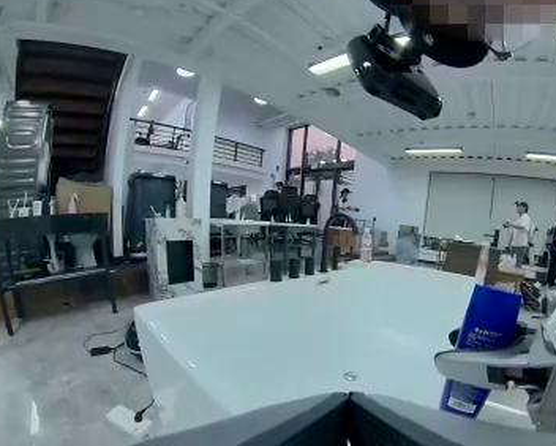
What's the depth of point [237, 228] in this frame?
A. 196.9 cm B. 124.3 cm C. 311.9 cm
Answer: C
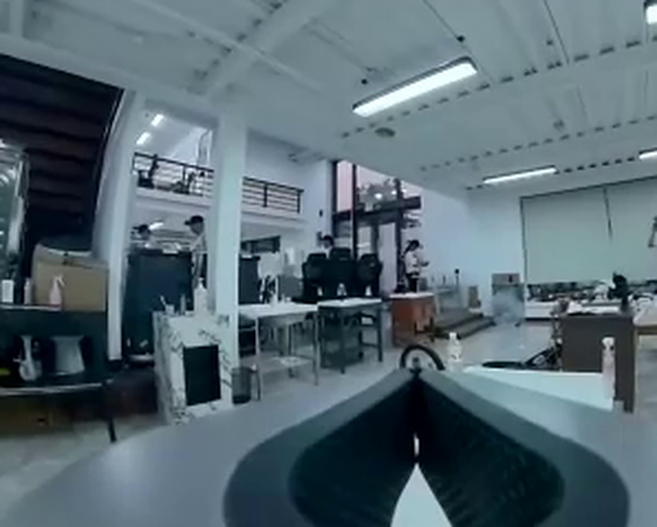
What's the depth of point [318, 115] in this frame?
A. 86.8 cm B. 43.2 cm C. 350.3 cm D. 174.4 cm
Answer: C
